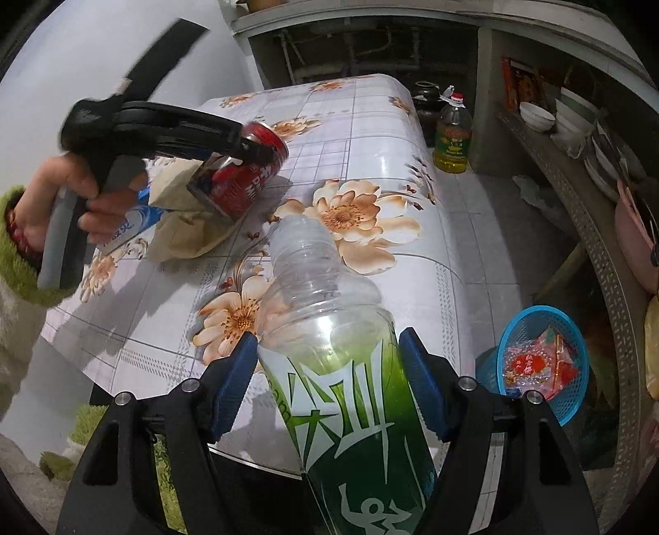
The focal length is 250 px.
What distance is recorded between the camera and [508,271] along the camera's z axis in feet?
2.148

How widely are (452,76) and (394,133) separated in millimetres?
1274

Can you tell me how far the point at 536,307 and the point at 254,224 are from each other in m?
0.524

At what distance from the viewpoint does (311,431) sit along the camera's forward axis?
3.15 inches

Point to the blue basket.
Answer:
(540, 362)

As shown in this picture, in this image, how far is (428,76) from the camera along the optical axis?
0.975 m

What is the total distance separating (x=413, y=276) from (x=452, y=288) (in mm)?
40

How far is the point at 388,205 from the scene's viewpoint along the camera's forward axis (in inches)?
8.59

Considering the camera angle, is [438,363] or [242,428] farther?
[242,428]

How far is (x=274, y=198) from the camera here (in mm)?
257

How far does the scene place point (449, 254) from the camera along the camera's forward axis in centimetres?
20.3

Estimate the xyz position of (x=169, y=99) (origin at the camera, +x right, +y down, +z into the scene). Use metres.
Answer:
(-0.460, -0.506, 0.505)

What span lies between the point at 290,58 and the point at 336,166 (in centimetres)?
147.1

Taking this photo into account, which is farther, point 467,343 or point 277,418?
point 467,343

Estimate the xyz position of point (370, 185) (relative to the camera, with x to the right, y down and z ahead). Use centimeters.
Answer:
(4.4, -8.6, 23.7)

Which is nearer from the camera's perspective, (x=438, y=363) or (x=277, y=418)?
(x=438, y=363)

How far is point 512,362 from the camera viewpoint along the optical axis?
1.295ft

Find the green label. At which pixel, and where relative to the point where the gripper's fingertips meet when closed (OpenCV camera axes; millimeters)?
(342,391), offset (5, 6, -46)

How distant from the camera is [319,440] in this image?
0.077 m
